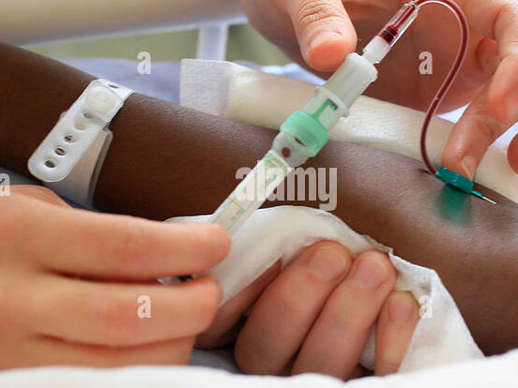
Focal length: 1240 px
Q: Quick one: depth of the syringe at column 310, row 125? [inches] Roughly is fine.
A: 21
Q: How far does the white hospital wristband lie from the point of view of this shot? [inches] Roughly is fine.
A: 23
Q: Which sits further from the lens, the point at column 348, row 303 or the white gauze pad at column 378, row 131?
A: white gauze pad at column 378, row 131
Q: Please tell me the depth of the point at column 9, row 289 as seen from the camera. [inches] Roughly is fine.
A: 18
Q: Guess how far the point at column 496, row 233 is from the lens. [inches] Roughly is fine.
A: 22
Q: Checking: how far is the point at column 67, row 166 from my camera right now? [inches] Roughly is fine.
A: 23
